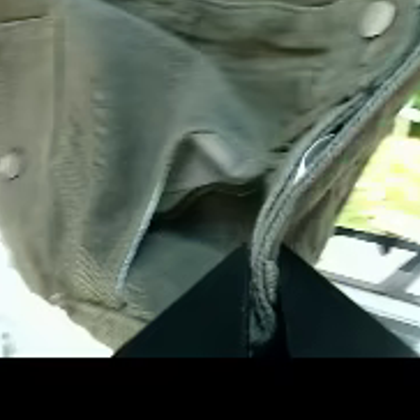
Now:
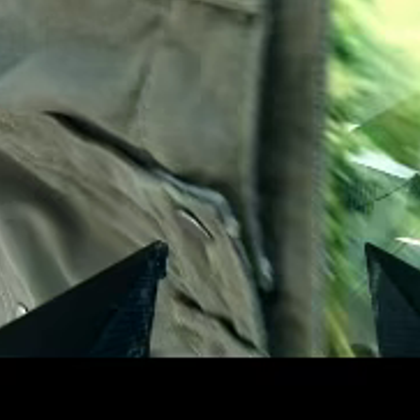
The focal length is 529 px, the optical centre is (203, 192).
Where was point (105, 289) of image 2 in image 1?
on the gripper
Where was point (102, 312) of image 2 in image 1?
on the gripper
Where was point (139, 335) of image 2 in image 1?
on the gripper
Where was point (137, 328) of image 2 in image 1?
on the gripper
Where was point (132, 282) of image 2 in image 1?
on the gripper
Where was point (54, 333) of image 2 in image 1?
on the gripper
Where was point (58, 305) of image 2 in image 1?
on the gripper
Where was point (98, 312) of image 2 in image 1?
on the gripper
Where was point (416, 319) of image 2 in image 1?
on the gripper
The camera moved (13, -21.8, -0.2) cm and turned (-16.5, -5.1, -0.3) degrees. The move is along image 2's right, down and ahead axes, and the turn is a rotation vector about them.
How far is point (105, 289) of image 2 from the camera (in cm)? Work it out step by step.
Same point in image 1: it moves with the camera, so can't triangulate
Depth ~ 13.0 cm
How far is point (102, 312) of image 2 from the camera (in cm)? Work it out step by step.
Same point in image 1: it moves with the camera, so can't triangulate
Depth ~ 11.9 cm
